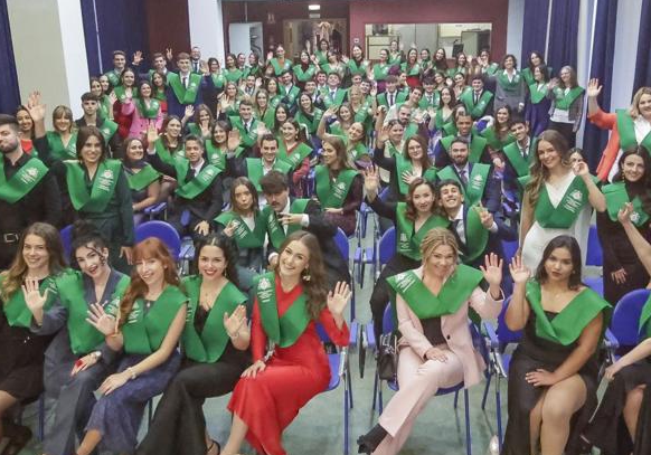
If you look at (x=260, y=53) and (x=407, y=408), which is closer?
(x=407, y=408)

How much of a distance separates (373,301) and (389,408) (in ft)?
2.41

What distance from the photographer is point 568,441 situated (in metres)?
3.22

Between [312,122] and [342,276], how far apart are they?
4478mm

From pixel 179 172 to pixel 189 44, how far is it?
1005 cm

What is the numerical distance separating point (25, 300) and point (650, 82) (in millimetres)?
6683

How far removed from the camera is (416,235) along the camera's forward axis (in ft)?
12.9

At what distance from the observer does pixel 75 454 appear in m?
3.18

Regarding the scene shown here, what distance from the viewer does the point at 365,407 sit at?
3.97 meters

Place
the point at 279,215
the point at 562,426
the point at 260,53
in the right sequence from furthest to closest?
the point at 260,53, the point at 279,215, the point at 562,426

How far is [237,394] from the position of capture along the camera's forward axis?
10.5 feet

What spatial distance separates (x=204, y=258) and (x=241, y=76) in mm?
8468

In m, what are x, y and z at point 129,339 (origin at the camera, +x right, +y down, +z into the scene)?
(-0.97, 0.55, 3.26)

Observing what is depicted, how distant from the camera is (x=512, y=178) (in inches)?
236

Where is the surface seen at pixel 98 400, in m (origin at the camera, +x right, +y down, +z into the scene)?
(-1.07, 0.82, 3.13)

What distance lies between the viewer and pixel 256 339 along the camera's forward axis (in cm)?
327

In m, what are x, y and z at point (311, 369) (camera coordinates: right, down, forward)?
(-0.07, 0.69, 3.26)

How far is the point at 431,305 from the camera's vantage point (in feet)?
11.0

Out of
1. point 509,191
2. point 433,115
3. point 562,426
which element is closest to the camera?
point 562,426

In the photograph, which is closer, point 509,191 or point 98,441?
point 98,441

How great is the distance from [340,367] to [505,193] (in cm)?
300

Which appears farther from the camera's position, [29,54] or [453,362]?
[29,54]

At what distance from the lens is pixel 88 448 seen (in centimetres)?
315
